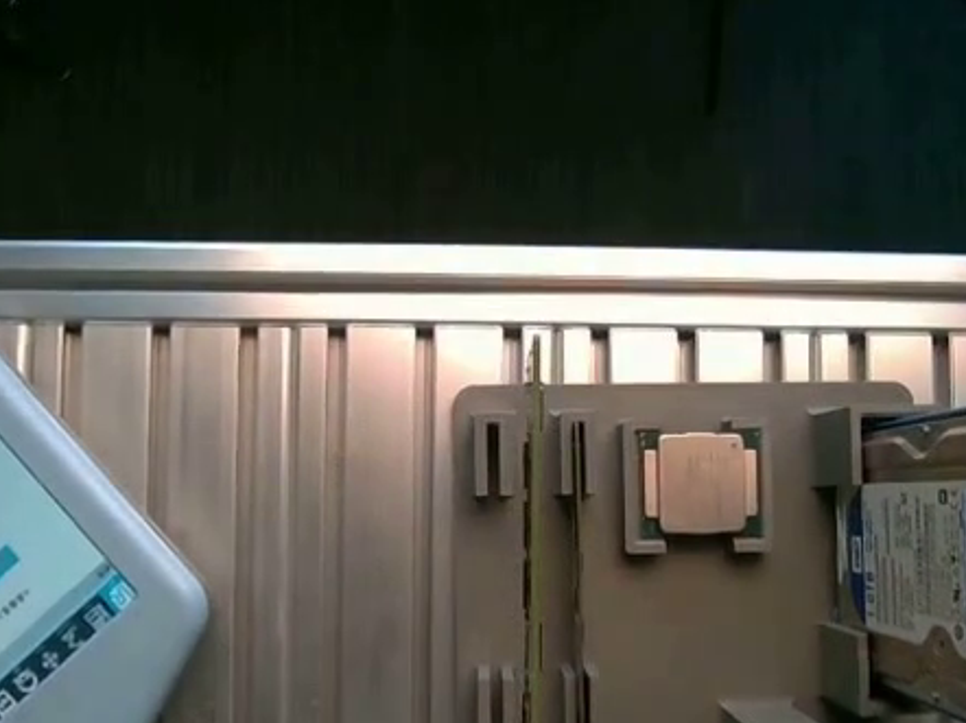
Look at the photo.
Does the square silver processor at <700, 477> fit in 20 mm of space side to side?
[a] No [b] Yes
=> [a] No
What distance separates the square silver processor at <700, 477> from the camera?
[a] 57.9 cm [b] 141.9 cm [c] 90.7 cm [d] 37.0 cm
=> [d] 37.0 cm
